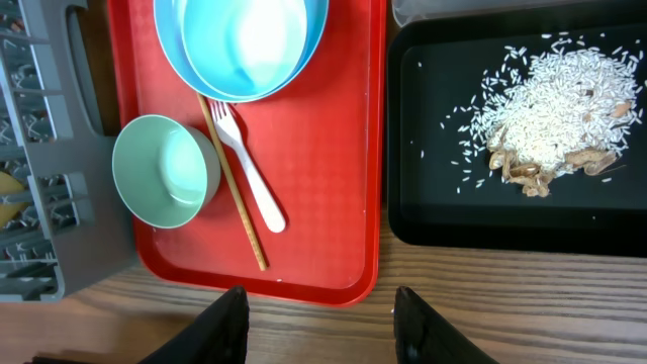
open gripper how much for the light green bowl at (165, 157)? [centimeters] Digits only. 11.4
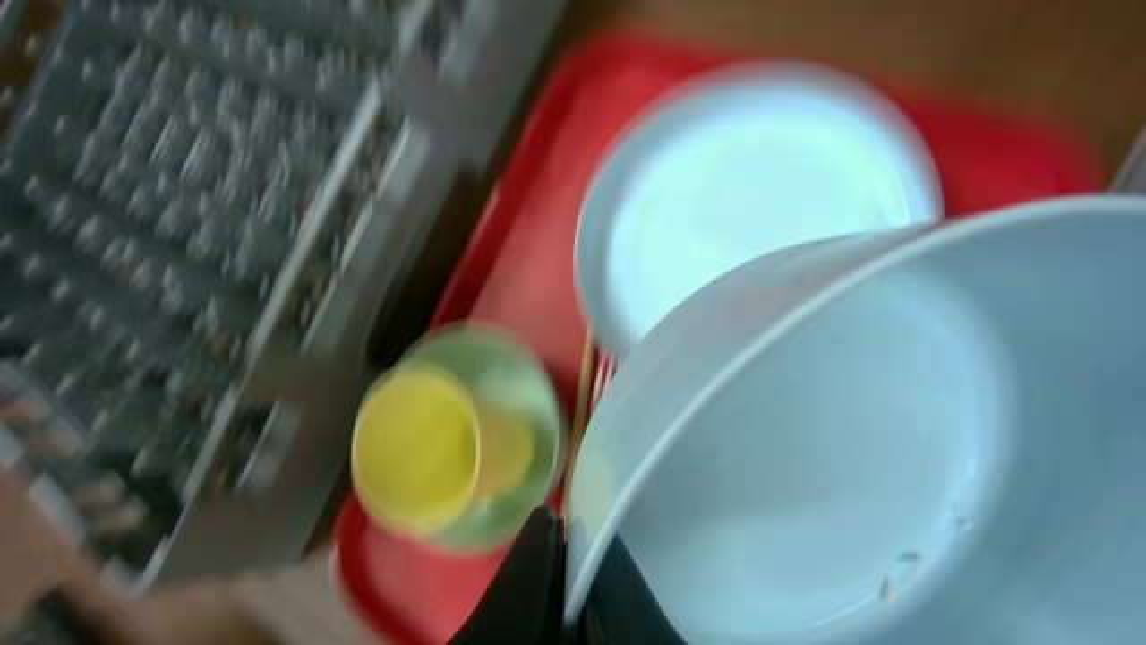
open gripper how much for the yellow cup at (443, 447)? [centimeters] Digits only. 8.1
